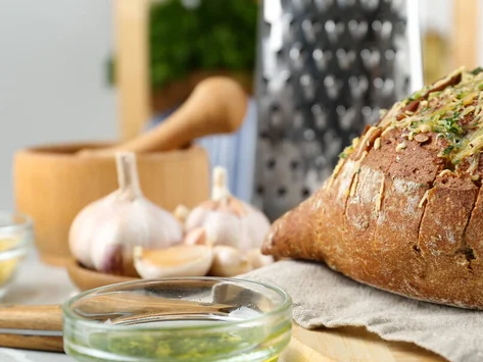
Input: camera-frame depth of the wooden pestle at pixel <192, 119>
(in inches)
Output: 29.6 in.
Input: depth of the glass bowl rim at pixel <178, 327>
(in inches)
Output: 18.8 in.
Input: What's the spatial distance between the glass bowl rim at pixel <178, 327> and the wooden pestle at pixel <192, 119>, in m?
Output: It's about 0.293 m.
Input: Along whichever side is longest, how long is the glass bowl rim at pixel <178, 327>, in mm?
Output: Best guess, 90 mm.
